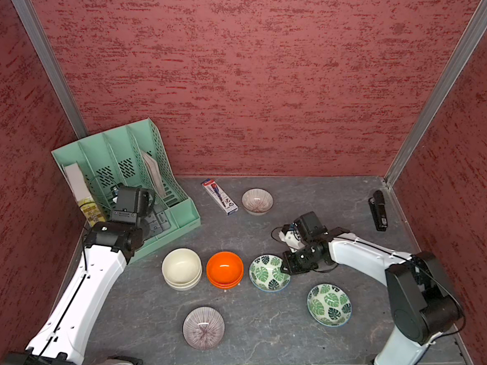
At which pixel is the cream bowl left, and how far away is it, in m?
(182, 267), 0.927 m
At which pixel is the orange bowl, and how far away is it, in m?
(224, 270), 0.928 m
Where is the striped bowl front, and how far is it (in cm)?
(203, 327), 84.3 cm
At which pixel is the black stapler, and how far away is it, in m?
(377, 204), 1.133 m
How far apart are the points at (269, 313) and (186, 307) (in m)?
0.246
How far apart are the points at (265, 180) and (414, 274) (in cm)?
76.5
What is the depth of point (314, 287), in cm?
87.9
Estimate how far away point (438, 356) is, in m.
0.818
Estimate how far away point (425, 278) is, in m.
0.537
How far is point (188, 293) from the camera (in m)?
0.918
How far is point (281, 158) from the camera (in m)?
1.194
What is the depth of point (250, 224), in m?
1.088
